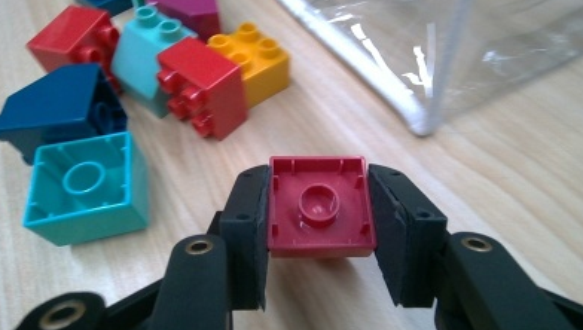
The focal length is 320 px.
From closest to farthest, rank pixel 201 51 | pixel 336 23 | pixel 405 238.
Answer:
pixel 405 238, pixel 201 51, pixel 336 23

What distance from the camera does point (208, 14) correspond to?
15.0 cm

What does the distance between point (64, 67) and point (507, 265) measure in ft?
0.51

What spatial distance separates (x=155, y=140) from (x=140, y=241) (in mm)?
48

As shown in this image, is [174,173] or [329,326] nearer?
[329,326]

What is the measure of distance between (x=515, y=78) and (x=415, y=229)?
0.523 ft

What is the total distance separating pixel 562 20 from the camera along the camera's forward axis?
210mm

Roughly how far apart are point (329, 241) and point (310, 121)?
0.262ft

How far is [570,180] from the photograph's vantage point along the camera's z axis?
0.14m

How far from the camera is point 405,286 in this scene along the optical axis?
0.07m

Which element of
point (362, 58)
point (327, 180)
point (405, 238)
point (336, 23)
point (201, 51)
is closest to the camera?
point (405, 238)

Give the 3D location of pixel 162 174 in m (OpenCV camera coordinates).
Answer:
(-0.054, 0.004, 0.137)

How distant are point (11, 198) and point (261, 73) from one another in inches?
4.48

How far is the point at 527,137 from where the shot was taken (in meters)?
0.15

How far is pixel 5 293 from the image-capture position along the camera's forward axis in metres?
0.11

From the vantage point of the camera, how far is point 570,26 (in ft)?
0.68

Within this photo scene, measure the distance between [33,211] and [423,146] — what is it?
152 mm

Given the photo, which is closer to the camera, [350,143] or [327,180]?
[327,180]

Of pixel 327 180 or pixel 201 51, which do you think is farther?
pixel 201 51

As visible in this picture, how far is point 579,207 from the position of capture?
13.4 cm

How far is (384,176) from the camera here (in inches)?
3.47

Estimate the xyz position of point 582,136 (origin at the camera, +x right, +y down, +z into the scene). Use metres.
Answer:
(0.141, -0.014, 0.155)

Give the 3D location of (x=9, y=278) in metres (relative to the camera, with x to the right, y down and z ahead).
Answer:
(-0.098, 0.040, 0.112)
